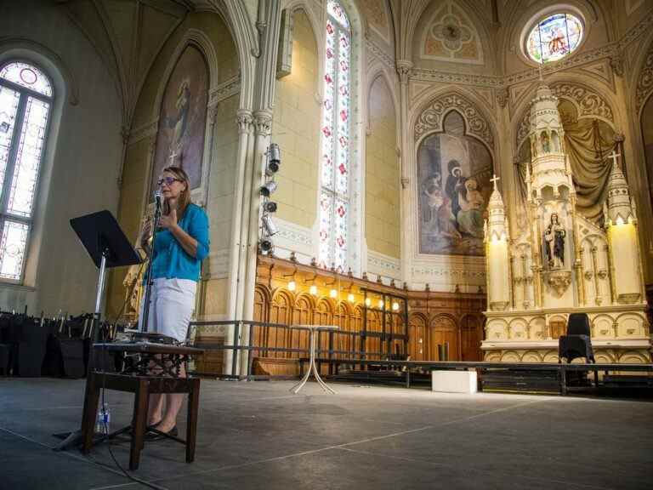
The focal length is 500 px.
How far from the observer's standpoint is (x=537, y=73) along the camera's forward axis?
58.3ft

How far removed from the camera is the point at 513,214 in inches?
668

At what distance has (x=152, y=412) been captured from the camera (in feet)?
9.21

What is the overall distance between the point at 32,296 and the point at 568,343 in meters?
13.7

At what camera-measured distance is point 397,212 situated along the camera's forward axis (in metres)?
16.7

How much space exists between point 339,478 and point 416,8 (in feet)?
63.4

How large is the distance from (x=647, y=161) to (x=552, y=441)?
46.5 ft

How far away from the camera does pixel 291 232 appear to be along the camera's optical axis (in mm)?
12570

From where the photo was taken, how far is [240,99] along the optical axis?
41.1 ft

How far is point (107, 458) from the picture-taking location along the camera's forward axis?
7.20 ft

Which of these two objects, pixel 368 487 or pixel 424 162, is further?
pixel 424 162

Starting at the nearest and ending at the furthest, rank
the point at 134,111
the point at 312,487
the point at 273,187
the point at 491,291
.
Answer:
the point at 312,487, the point at 273,187, the point at 491,291, the point at 134,111

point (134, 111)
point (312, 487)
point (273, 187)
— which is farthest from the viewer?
point (134, 111)

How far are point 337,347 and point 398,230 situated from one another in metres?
4.95

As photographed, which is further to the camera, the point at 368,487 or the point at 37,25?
the point at 37,25

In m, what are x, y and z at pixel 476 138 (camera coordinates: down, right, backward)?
(-3.81, 5.36, -17.95)

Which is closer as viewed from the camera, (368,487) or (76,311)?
(368,487)

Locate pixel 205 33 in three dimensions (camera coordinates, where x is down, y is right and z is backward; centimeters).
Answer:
(-629, -361, -1496)

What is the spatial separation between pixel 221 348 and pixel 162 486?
26.9 feet

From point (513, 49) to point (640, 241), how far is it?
28.8 ft

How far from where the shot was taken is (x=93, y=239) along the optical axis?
298cm

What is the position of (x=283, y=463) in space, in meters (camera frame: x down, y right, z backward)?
(0.94, -0.18, -2.16)

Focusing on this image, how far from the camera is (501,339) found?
14.0 metres
